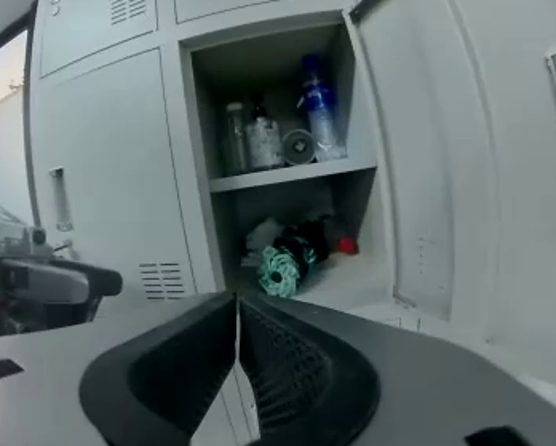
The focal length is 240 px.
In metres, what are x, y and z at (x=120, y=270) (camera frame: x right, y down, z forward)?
(-0.243, 0.085, 0.338)

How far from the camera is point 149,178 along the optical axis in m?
0.305

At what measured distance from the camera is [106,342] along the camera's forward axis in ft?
0.202

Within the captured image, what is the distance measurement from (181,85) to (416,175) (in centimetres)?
32.7

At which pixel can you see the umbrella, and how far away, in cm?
[288,248], 43.7 cm

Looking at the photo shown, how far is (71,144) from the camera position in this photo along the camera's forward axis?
11.44 inches

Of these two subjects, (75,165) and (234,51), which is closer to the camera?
(75,165)

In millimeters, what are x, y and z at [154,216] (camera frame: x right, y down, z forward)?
(-175, -4, 318)

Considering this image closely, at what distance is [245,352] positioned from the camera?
11.1cm

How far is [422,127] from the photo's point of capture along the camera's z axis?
0.789ft

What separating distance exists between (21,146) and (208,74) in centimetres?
42.6

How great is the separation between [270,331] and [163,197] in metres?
0.279

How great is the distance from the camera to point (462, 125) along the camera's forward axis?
0.190 metres

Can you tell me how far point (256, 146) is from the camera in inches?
18.75

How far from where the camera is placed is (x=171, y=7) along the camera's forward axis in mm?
245

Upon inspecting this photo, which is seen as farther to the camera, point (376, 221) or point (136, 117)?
point (376, 221)

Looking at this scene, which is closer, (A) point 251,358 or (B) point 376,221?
(A) point 251,358

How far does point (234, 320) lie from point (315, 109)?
0.471 m
